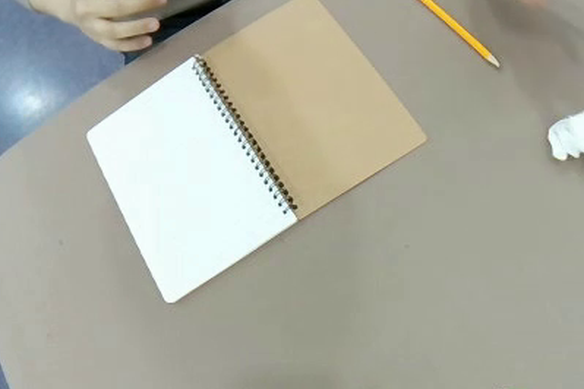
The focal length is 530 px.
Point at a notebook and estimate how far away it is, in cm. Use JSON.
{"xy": [272, 122], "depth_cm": 49.0}
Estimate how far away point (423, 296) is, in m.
0.435
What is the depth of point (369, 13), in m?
0.497
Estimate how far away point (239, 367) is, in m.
0.451
